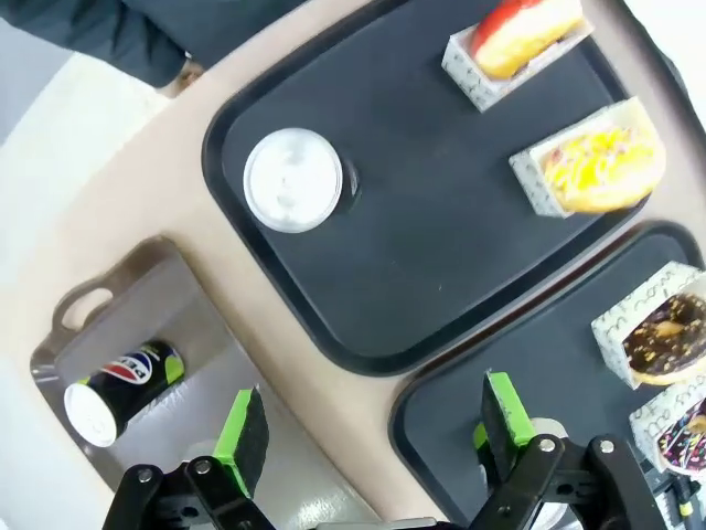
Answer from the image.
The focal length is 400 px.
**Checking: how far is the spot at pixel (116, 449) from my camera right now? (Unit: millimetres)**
378

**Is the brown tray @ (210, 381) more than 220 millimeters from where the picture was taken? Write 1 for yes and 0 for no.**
1

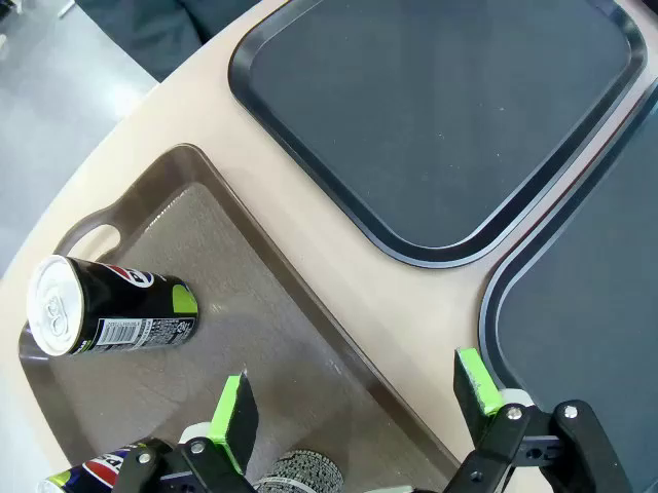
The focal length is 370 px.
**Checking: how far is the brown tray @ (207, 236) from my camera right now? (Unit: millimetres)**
262

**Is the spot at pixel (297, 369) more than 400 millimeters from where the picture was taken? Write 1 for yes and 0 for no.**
0

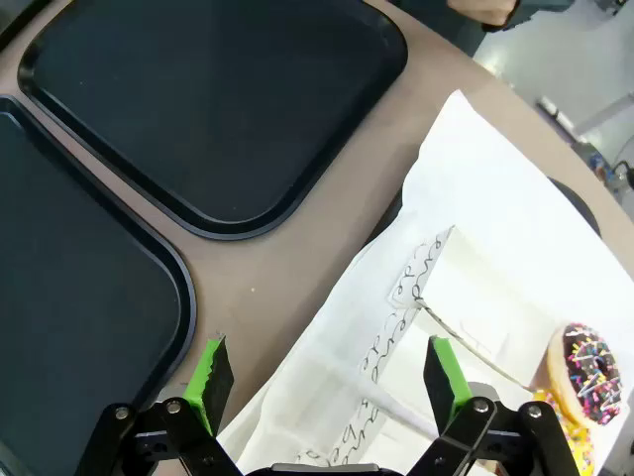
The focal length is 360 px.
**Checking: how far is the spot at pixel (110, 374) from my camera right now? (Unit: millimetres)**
170

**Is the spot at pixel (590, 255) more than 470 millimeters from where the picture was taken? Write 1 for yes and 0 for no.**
0

